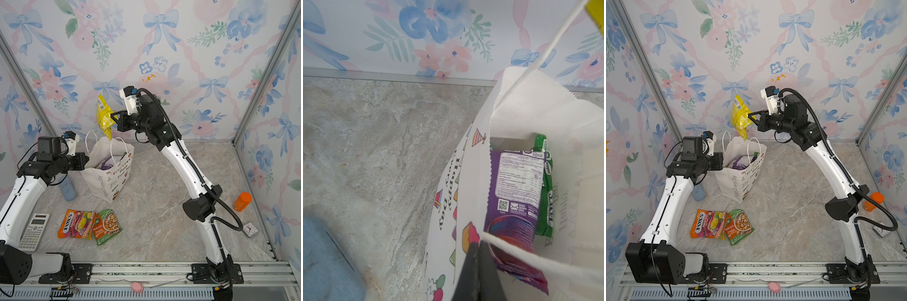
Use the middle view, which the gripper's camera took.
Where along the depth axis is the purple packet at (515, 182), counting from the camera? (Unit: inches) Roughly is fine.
8

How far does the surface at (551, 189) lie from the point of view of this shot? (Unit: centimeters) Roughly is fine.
21

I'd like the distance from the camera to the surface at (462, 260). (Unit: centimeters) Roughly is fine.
9

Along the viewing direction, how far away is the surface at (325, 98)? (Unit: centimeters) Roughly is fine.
41

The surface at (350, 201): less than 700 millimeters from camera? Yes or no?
yes

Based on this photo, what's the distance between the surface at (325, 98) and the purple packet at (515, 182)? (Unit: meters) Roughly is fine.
0.42

